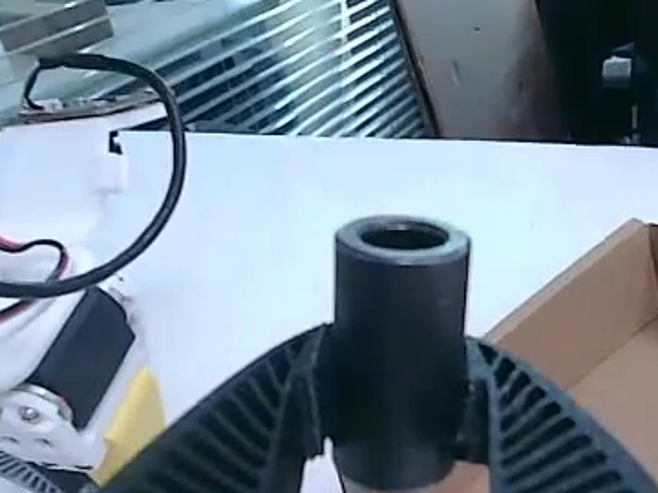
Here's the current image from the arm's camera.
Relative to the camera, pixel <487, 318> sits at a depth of 12.7 in.
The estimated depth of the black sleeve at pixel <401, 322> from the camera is 4.3 in.
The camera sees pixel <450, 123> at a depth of 45.6 in.
